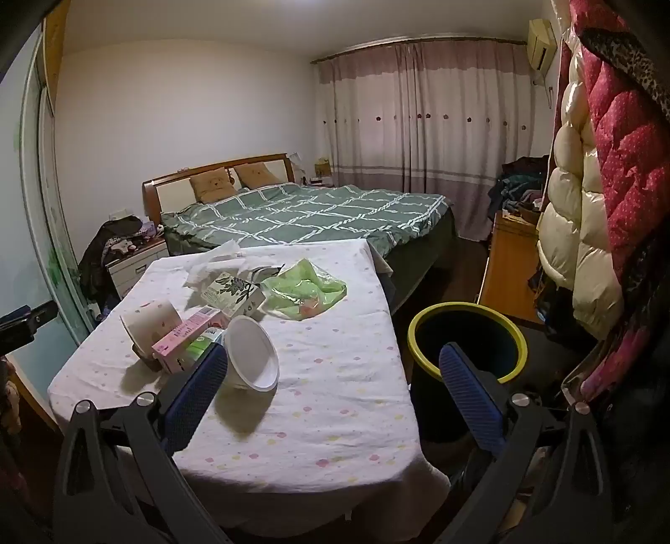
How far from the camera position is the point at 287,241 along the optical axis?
131.3 cm

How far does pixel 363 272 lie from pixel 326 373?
10.92 inches

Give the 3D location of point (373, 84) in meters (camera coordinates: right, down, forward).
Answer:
(0.534, -2.483, 2.672)

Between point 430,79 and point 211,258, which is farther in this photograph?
point 430,79

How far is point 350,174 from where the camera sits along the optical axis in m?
3.409

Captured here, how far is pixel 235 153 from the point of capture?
2.606m

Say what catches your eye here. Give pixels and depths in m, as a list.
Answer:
- white tub (251,356): 0.282 m
- bin (517,347): 0.377 m

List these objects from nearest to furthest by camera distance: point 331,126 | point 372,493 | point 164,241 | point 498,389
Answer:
point 498,389
point 372,493
point 164,241
point 331,126

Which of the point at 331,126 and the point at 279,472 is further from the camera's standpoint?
the point at 331,126

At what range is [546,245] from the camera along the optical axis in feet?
1.363

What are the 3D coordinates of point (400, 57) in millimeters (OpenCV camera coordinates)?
(856, -2712, 2277)

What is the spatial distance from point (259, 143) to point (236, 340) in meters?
3.170

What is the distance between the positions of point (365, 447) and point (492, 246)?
4.021 feet

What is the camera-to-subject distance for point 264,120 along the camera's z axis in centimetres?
277.0

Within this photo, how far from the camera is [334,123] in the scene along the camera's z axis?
3241 millimetres

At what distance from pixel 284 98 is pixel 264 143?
30.57 inches

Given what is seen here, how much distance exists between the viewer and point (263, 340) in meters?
0.308

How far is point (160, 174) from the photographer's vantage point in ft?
6.496
